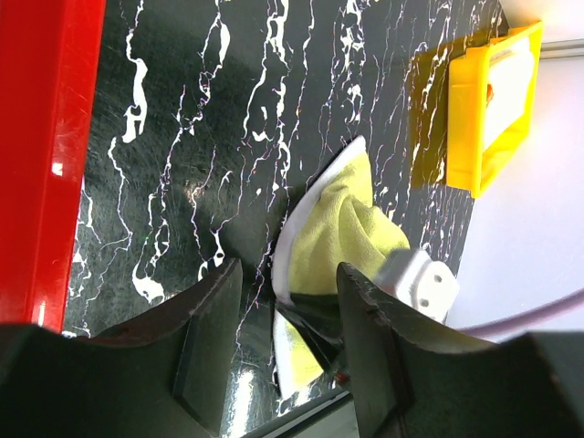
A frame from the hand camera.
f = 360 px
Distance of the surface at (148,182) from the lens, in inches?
9.5
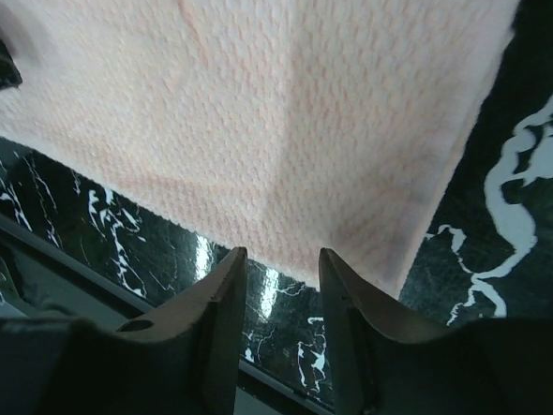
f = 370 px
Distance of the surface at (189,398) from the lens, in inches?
2.5
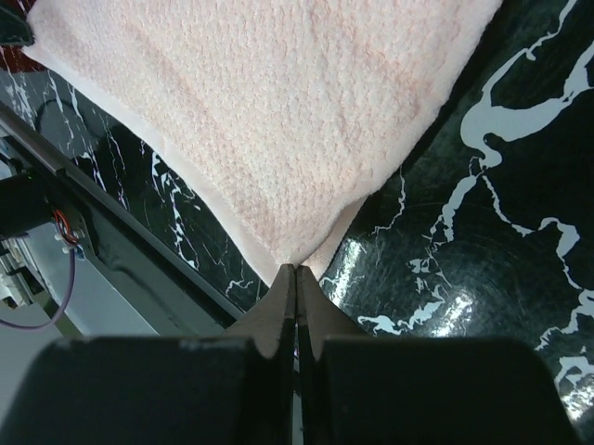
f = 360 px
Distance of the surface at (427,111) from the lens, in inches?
4.4
